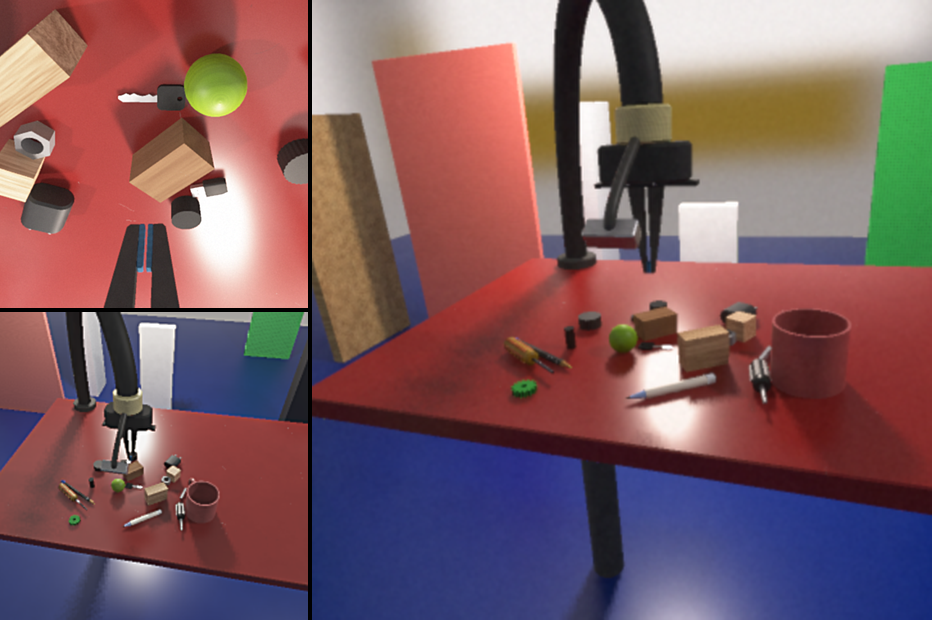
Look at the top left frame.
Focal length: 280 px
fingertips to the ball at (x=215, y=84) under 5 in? yes
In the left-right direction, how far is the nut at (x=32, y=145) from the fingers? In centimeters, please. Looks like 10 cm to the left.
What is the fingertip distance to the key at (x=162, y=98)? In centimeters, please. Distance is 11 cm.
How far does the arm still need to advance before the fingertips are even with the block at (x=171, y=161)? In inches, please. Around 3 in forward.
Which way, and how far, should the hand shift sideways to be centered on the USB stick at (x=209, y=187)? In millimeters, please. I'd say 47 mm to the right.
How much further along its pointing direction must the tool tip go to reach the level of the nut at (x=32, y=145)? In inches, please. 4 in more.
